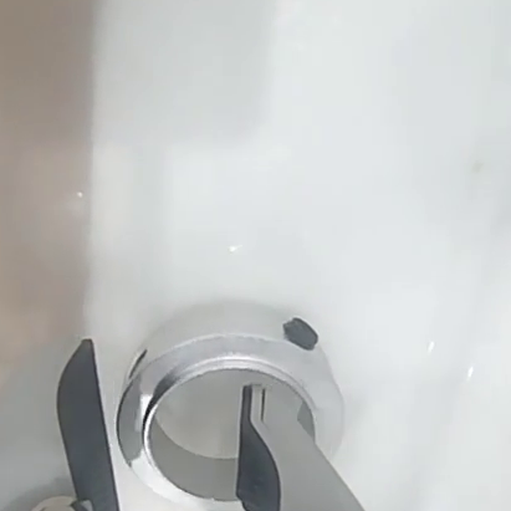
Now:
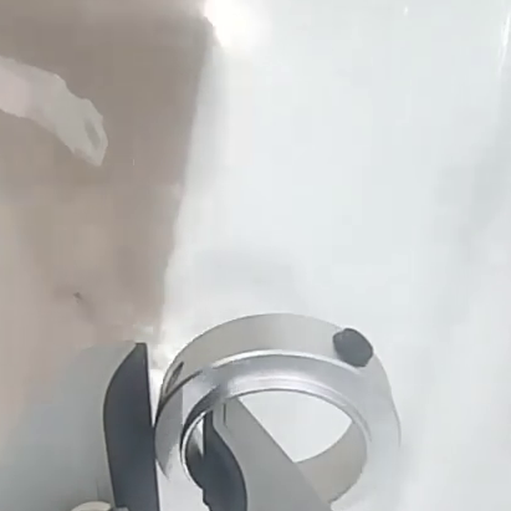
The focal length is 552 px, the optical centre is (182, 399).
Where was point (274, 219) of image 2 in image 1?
[213, 242]
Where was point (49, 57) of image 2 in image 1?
out of view
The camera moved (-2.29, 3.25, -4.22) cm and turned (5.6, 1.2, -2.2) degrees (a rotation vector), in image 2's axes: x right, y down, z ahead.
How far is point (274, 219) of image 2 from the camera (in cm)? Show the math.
Same point in image 1: (213, 242)
Lens distortion: small
Without the rotation = (213, 242) rotated by (-5.6, -1.2, 2.2) degrees = (206, 300)
Disparity in y = 300 - 219 = 81 px
Pixels from centre = 300 - 399 = -99 px
Depth = (focal length · move down - pixels from centre · move ahead) / disparity = (552 · 3.25 - (-99) · (-4.22)) / 81 = (1794 - 417.78) / 81 = 1376.22 / 81 = 17.0 cm
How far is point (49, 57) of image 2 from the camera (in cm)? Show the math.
Same point in image 1: out of view, so can't triangulate
Estimated depth ≈ 15.5 cm
